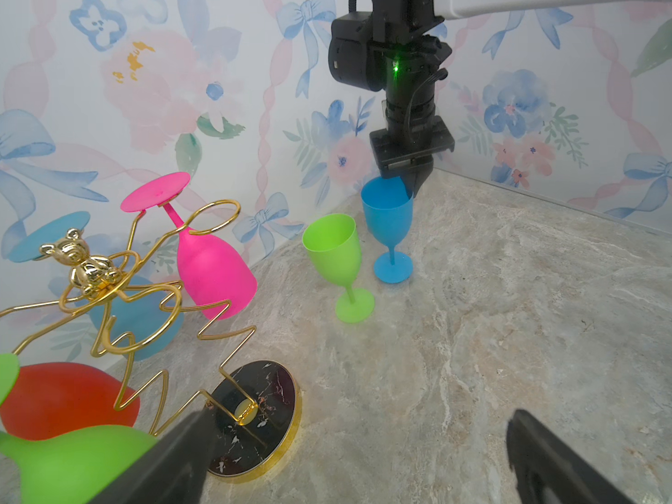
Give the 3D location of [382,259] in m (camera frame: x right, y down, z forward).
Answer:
(0.093, 0.015, 0.601)

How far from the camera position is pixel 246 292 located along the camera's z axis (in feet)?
1.417

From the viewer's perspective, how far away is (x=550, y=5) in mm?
223

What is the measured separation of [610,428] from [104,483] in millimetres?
496

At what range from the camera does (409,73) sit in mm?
318

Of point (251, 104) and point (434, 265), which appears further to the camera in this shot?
point (251, 104)

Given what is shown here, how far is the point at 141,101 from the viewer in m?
0.538

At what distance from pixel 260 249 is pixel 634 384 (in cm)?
70.5

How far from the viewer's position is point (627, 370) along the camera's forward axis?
0.365m

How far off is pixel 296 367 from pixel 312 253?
190 mm

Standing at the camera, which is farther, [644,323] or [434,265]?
[434,265]

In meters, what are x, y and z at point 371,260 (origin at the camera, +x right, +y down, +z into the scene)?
(0.077, 0.018, 0.637)

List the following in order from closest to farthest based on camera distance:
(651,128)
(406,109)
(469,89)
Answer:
(406,109)
(651,128)
(469,89)

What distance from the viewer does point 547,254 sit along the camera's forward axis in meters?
0.521

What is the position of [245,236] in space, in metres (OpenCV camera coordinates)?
(-0.206, -0.034, 0.728)

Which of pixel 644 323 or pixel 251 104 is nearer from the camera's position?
pixel 644 323

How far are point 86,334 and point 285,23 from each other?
2.222 ft

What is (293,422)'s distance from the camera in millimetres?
431

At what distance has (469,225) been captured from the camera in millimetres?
628

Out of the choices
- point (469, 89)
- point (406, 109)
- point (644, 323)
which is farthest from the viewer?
point (469, 89)

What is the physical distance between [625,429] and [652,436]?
2.3 centimetres

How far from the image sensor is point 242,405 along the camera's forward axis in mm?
468

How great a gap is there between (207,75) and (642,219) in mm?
863
